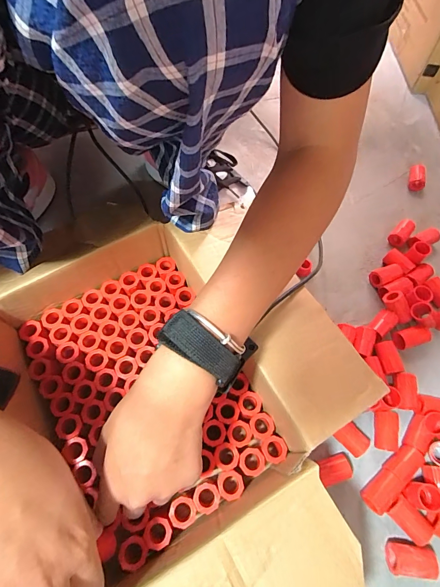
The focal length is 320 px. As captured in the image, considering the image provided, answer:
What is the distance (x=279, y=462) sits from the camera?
1.018 feet

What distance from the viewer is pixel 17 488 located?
18.2 centimetres

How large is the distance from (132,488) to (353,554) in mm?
163

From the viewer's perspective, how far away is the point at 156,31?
0.131 metres

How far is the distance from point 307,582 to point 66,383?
276 millimetres

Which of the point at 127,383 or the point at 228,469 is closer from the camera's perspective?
the point at 228,469

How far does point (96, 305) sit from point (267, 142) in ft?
1.395

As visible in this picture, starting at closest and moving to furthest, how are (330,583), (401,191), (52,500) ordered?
(52,500) → (330,583) → (401,191)

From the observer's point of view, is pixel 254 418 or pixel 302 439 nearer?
pixel 302 439

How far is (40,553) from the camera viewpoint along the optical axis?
0.178 meters

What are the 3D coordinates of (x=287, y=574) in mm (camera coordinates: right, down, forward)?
(48, 197, 225)

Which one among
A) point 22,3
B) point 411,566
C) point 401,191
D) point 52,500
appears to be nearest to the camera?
point 22,3

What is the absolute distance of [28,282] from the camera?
0.328 metres

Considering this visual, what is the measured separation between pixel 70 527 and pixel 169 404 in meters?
0.089

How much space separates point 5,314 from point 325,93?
355mm

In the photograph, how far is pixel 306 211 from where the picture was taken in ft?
0.790

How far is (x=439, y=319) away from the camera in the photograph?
0.405 metres

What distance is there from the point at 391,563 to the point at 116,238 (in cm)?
42.3

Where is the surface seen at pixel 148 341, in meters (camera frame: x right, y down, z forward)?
(-0.080, 0.055, 0.363)

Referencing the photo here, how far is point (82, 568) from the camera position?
195 millimetres

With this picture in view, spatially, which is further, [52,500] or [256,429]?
[256,429]

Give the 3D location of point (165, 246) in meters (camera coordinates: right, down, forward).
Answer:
(-0.069, -0.058, 0.401)

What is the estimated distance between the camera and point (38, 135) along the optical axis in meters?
0.360
